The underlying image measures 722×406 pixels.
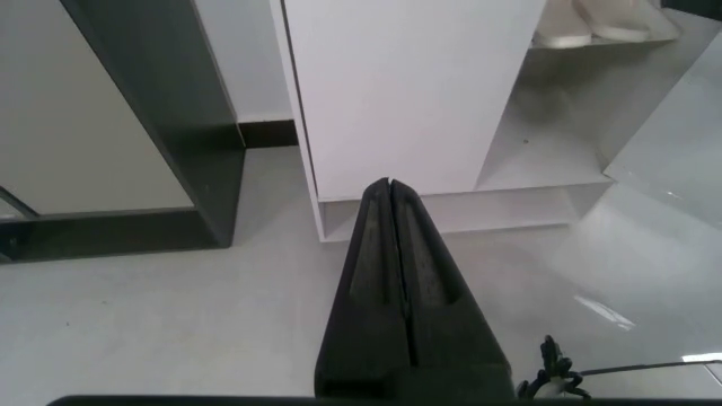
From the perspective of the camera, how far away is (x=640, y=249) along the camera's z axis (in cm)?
66.9

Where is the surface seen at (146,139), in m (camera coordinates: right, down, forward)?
(-0.259, -0.084, 0.441)

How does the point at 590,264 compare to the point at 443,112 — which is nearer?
the point at 443,112

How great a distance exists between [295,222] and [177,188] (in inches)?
9.20

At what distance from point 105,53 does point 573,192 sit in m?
0.727

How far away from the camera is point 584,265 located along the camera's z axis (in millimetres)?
651

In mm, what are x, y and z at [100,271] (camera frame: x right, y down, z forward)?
(-455, 110, 640)

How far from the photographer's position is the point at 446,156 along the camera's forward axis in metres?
0.501

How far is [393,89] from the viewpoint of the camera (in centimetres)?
40.8

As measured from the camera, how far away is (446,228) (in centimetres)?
66.9

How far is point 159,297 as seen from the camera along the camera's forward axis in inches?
24.24

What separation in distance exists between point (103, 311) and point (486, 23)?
694 mm

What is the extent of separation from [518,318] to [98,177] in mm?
655

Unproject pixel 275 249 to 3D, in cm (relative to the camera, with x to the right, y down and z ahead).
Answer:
(-15.4, 7.5, 66.9)

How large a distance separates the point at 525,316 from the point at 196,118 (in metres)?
0.607

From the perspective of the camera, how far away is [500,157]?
0.602 m

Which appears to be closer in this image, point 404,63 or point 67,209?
point 404,63

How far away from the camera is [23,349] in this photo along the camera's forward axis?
0.568 meters

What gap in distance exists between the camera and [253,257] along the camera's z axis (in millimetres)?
660

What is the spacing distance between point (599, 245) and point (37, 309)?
38.55 inches
